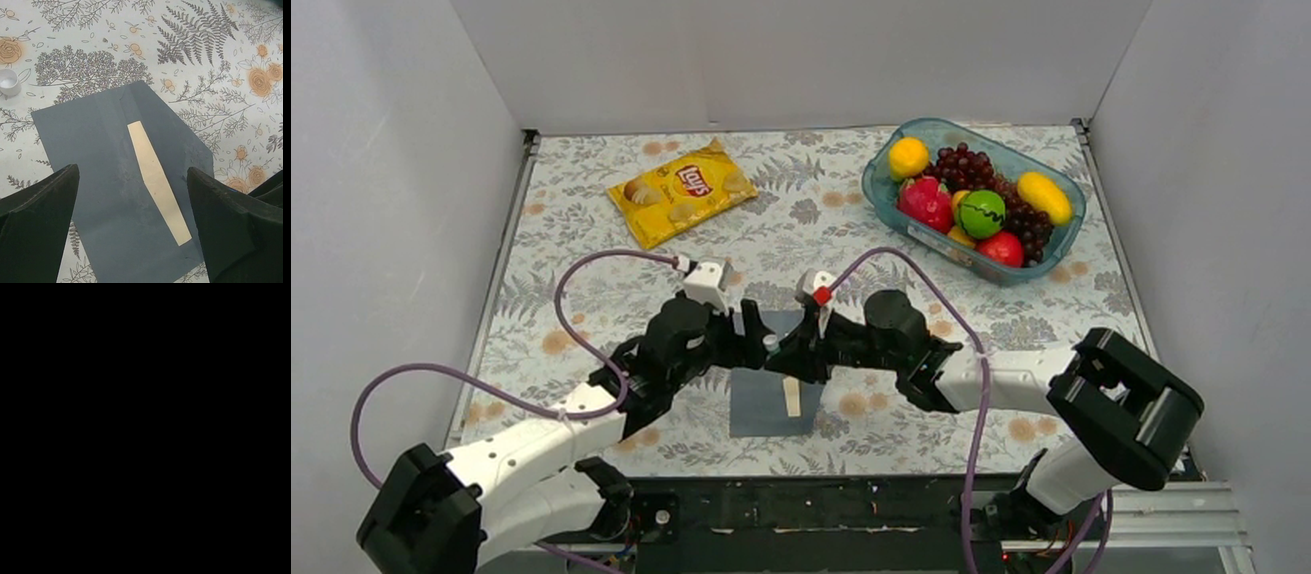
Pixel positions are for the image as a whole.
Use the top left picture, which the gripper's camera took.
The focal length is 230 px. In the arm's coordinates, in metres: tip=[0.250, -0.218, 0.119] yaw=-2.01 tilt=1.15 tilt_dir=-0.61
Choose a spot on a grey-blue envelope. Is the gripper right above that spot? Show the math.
Grey-blue envelope: pixel (98, 177)
Spot straight below the gripper: (98, 182)
Error right in the picture ~ 0.000 m
Error up in the picture ~ 0.005 m
Picture right, in the arm's axes = (cos(yaw), sin(yaw)) = (cos(-2.01), sin(-2.01)) = (-0.425, -0.905)
Picture up, in the arm's axes = (-sin(yaw), cos(yaw)) = (0.905, -0.425)
Move = error right * picture right + error up * picture up = 0.000 * (-0.425, -0.905) + 0.005 * (0.905, -0.425) = (0.005, -0.002) m
New position = tip + move = (0.250, -0.218) + (0.005, -0.002) = (0.255, -0.220) m
Distance to move = sqrt(0.005**2 + (-0.002)**2) = 0.005 m
Lined up (within 0.02 m)? 0.005 < 0.02, so yes
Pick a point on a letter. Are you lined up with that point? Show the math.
Letter: pixel (157, 177)
Spot straight below the gripper: (98, 182)
Error right in the picture ~ 0.065 m
Error up in the picture ~ 0.007 m
Picture right, in the arm's axes = (cos(yaw), sin(yaw)) = (cos(-2.01), sin(-2.01)) = (-0.425, -0.905)
Picture up, in the arm's axes = (-sin(yaw), cos(yaw)) = (0.905, -0.425)
Move = error right * picture right + error up * picture up = 0.065 * (-0.425, -0.905) + 0.007 * (0.905, -0.425) = (-0.021, -0.062) m
New position = tip + move = (0.250, -0.218) + (-0.021, -0.062) = (0.229, -0.280) m
Distance to move = sqrt((-0.021)**2 + (-0.062)**2) = 0.065 m
Lined up (within 0.02 m)? 0.065 >= 0.02, so no
